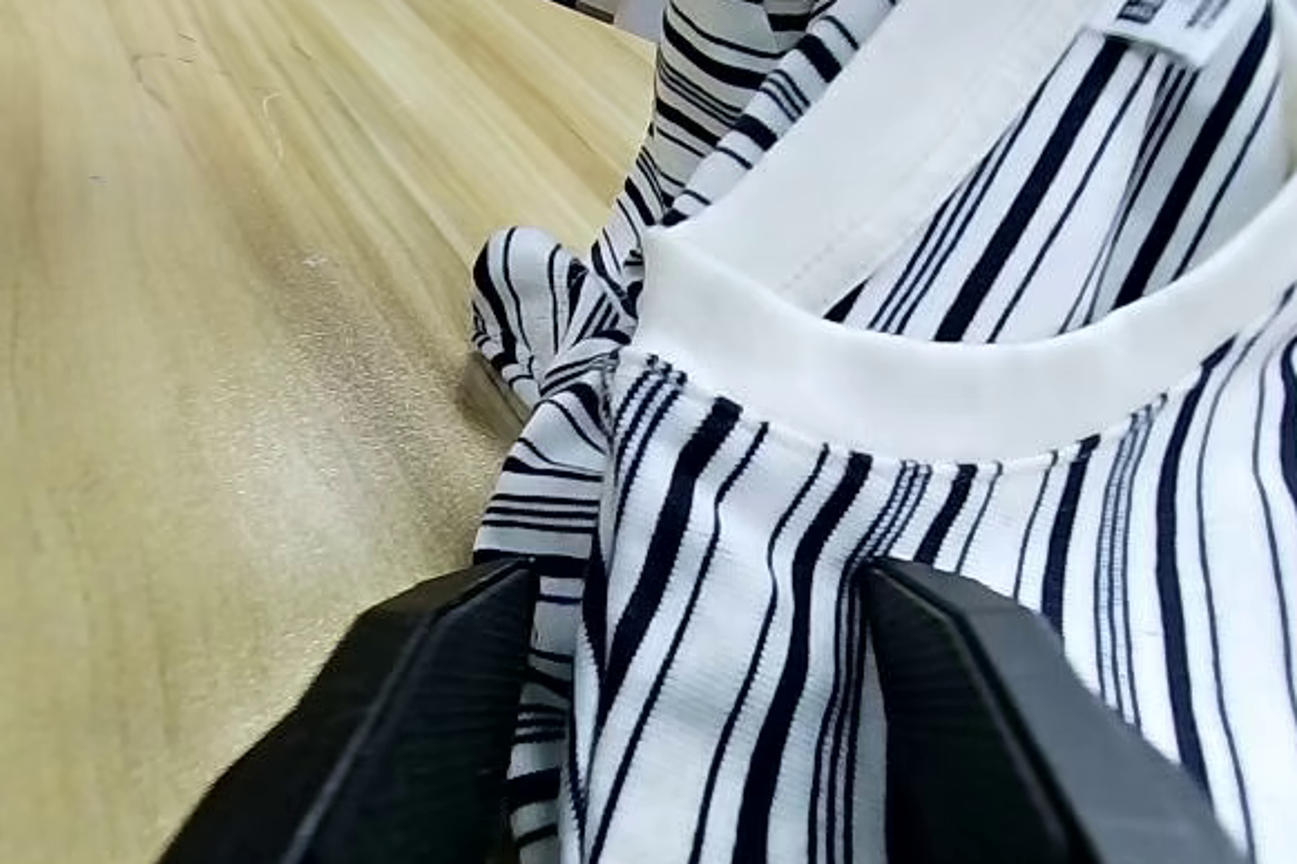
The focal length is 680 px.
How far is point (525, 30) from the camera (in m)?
0.433
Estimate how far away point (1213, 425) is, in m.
0.113
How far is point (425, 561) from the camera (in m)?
0.113
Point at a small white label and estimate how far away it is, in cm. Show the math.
Pixel: (1177, 3)
Edge pixels: (1103, 12), (1246, 12)
Size in the image = 1246 - 1103 = 143 px
Real size: about 2.1 cm
Distance = focal length * real size / size in the image = 680 * 2.1 / 143 = 10.0 cm
